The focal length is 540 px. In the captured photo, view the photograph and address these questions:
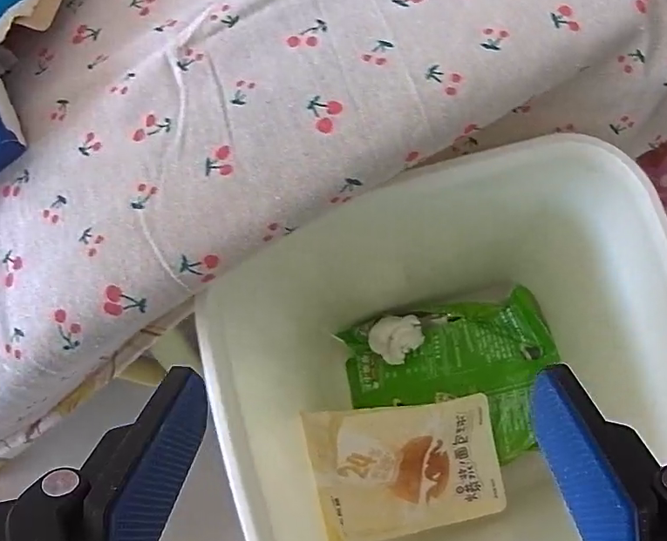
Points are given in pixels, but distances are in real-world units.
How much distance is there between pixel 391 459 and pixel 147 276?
0.22 m

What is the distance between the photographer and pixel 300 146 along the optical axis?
7.64 inches

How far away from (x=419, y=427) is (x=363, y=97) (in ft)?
0.78

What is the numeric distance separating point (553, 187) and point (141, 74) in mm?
208

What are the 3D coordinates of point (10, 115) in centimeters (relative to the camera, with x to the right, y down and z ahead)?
(-15.5, -7.0, 21.5)

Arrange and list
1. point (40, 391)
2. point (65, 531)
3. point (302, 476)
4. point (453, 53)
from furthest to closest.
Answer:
point (302, 476), point (40, 391), point (453, 53), point (65, 531)

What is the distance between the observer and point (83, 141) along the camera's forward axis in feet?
0.71

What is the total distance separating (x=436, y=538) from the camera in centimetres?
35.0

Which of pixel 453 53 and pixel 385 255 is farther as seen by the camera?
pixel 385 255

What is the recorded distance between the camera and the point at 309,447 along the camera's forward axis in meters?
0.32

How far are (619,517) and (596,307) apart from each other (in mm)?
262

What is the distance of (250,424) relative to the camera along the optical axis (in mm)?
237

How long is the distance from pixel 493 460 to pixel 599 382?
0.319 ft

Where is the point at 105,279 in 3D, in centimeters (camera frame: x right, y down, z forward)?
(-8.8, 0.4, 19.4)

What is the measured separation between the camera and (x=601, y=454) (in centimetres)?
8.0

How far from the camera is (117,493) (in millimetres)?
75

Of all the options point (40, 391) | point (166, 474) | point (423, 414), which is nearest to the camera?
point (166, 474)

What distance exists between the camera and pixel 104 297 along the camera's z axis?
7.62 inches

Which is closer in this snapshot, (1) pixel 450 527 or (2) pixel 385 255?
(2) pixel 385 255

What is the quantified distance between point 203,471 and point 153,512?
0.43 meters

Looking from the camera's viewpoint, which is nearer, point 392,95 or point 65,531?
point 65,531

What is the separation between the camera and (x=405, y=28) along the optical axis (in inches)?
7.88

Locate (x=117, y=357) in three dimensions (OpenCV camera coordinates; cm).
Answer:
(-11.1, 4.5, 25.7)
